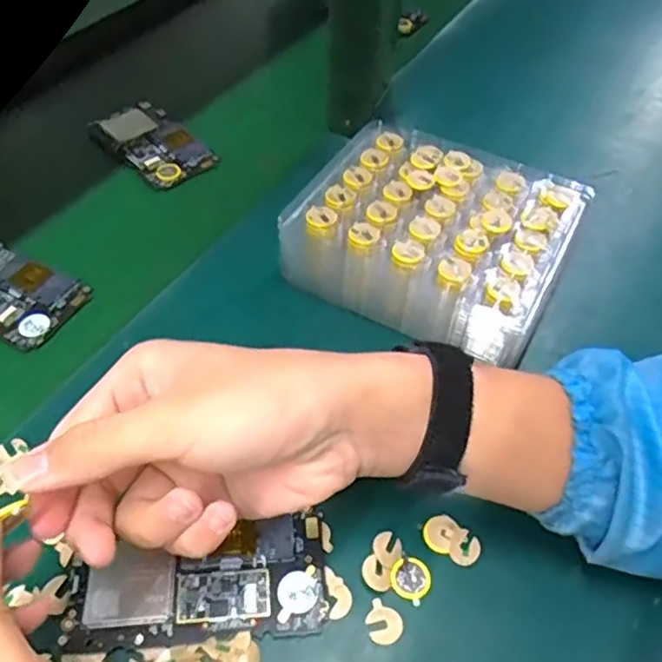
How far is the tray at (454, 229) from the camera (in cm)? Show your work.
Edges: (285, 207), (550, 295)
Physical span ≈ 19.5 cm
Span in pixels = sqrt((550 - 285)^2 + (295 - 207)^2) = 279 px
Focal length ≈ 640 px
Distance = focal length * physical span / span in pixels = 640 * 19.5 / 279 = 44.7 cm
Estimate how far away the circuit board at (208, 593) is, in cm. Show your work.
Edges: (69, 595), (323, 573)
Physical span ≈ 12.5 cm
Span in pixels = sqrt((323 - 69)^2 + (595 - 573)^2) = 255 px
Distance = focal length * physical span / span in pixels = 640 * 12.5 / 255 = 31.4 cm
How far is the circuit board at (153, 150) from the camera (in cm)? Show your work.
Edges: (88, 125), (218, 162)
Physical span ≈ 12.0 cm
Span in pixels = sqrt((218 - 88)^2 + (162 - 125)^2) = 135 px
Distance = focal length * physical span / span in pixels = 640 * 12.0 / 135 = 56.9 cm
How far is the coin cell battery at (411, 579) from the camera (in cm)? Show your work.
Edges: (412, 557), (412, 602)
Physical span ≈ 2.3 cm
Span in pixels = 602 - 557 = 45 px
Distance = focal length * physical span / span in pixels = 640 * 2.3 / 45 = 32.7 cm
